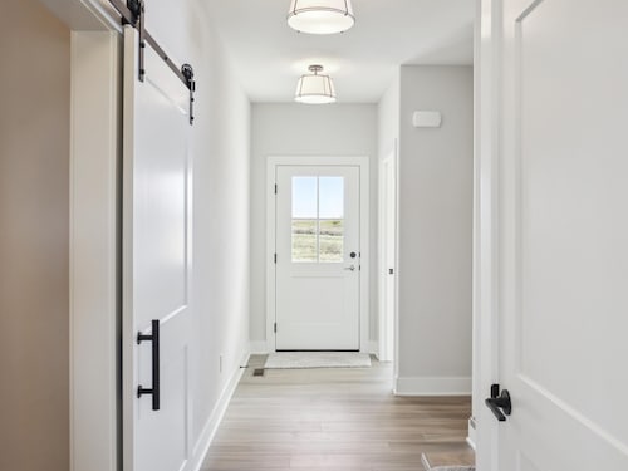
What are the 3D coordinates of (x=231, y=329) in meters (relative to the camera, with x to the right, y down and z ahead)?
(-0.68, 0.78, 4.60)

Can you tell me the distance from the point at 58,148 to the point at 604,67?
1639 mm

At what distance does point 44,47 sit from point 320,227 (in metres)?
4.33

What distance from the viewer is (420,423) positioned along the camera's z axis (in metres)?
3.76

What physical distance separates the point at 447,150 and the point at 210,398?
8.73 ft

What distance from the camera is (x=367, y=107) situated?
5.98 m

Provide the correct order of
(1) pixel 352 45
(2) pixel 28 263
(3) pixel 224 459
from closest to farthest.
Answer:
(2) pixel 28 263 → (3) pixel 224 459 → (1) pixel 352 45

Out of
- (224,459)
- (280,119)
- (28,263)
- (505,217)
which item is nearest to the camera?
(505,217)

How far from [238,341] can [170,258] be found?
2.98 metres

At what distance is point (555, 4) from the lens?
1186mm

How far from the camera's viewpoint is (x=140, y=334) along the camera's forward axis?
1749 mm

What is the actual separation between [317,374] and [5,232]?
142 inches

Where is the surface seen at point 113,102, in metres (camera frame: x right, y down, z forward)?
(-0.59, -0.39, 1.66)

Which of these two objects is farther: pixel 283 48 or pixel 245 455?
pixel 283 48

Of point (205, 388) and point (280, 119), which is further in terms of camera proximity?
point (280, 119)

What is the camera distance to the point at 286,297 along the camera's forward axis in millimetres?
6047

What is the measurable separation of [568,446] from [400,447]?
7.81 ft

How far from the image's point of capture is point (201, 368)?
324cm

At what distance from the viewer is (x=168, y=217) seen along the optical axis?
2164 millimetres

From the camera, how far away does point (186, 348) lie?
2.43 metres

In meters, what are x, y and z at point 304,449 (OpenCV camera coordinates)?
(-0.06, 1.27, 3.29)

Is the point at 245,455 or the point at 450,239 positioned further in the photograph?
the point at 450,239

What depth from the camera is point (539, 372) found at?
1.26 m
